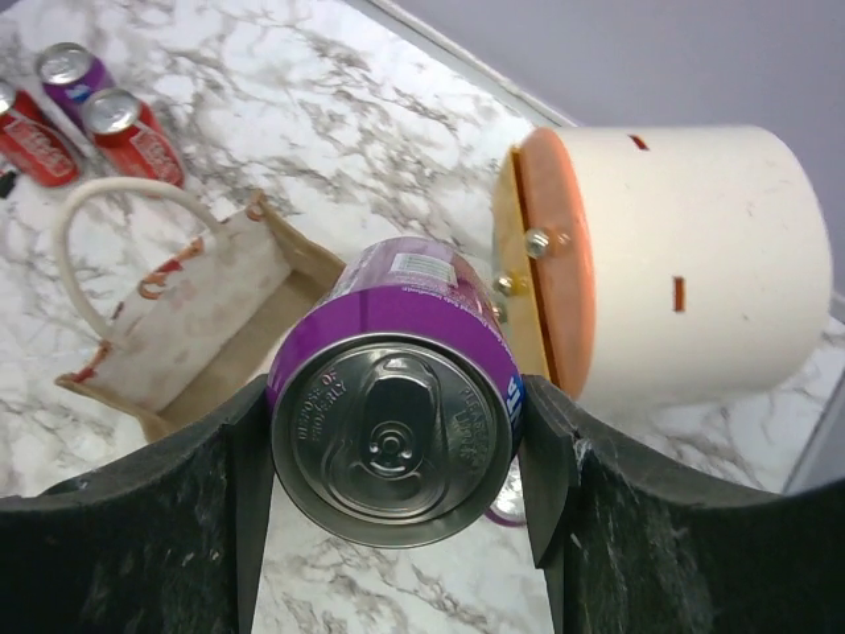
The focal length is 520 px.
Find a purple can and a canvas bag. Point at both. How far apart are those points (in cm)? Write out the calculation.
Purple can: pixel (69, 71), depth ≈ 51.7 cm
Canvas bag: pixel (198, 326), depth ≈ 49.1 cm
Gap in the image plane ≈ 29.4 cm
Depth gap = 51.7 - 49.1 = 2.6 cm
Total distance = √(gap in the image plane² + depth gap²) = √(29.4² + 2.6²) = 29.5 cm
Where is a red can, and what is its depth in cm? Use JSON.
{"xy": [33, 144], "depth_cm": 53.3}
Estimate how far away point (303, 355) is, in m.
0.114
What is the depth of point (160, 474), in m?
0.078
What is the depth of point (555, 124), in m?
0.658
